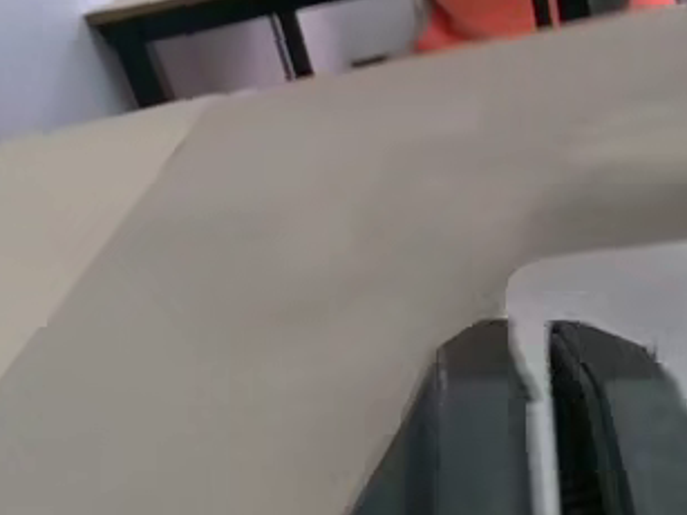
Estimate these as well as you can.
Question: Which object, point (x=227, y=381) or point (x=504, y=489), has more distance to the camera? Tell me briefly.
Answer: Probably point (x=227, y=381).

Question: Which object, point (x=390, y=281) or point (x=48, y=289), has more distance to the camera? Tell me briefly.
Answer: Probably point (x=48, y=289).

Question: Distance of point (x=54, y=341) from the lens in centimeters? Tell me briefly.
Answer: Close to 41.0 cm.

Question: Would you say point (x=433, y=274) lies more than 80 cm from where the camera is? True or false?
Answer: False.

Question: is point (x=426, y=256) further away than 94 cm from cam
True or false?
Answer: False.

